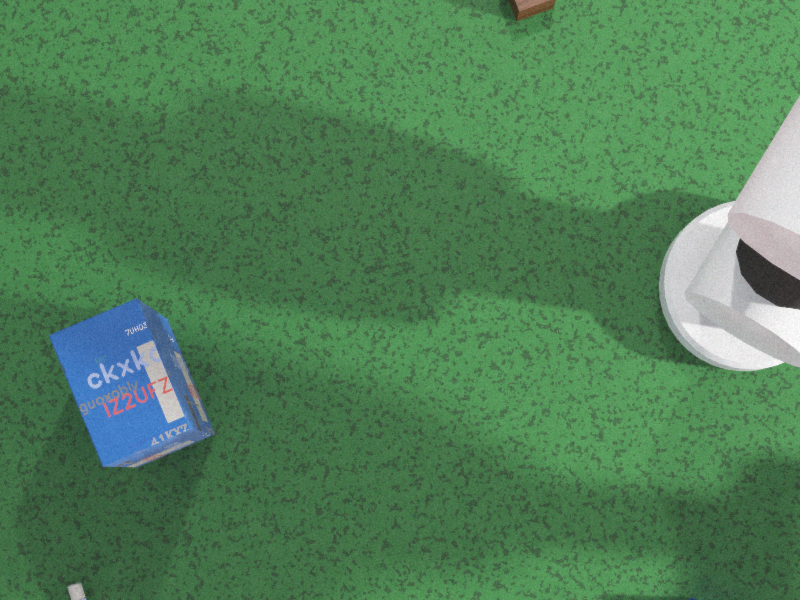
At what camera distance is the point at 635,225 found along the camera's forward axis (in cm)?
140.1

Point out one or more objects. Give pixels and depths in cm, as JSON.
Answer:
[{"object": "box", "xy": [131, 385], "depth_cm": 121.7}]

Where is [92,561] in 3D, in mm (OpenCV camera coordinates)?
(-235, 200, 1374)

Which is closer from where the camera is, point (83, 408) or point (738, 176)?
point (83, 408)

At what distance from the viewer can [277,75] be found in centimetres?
141.1

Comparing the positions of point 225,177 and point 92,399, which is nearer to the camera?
point 92,399

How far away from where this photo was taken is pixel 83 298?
4.570ft

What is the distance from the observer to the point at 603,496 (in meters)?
1.380

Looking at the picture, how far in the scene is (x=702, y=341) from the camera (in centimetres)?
135.7

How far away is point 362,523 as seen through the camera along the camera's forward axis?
4.519 ft

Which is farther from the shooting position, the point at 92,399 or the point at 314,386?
the point at 314,386

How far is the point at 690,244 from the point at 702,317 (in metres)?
0.056

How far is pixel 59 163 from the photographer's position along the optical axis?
4.603 feet

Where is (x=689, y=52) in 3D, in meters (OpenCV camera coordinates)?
(0.228, -0.195, 1.414)

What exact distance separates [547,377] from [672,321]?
0.105 metres

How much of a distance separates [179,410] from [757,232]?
0.440 meters

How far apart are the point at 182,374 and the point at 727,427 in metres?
0.421

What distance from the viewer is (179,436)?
4.070 ft
